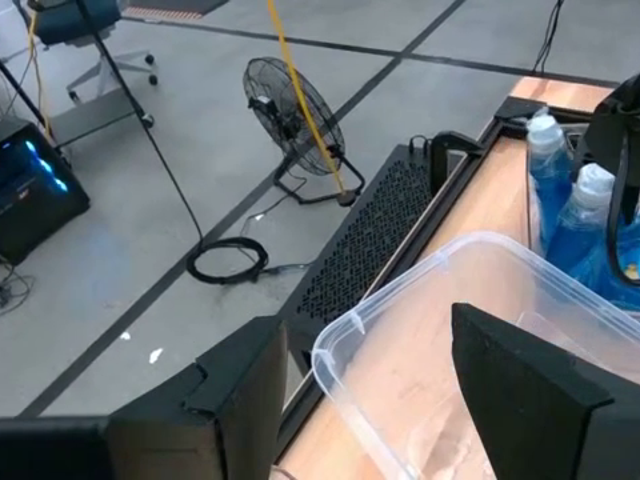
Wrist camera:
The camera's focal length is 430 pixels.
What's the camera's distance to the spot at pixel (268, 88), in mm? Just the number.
1669
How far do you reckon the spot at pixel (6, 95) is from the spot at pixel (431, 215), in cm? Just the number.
351.5
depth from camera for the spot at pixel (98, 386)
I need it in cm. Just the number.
148.3
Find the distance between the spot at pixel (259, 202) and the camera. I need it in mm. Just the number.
1996
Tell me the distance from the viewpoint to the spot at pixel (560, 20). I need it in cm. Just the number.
261.6
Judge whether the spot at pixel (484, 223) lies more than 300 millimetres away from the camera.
Yes
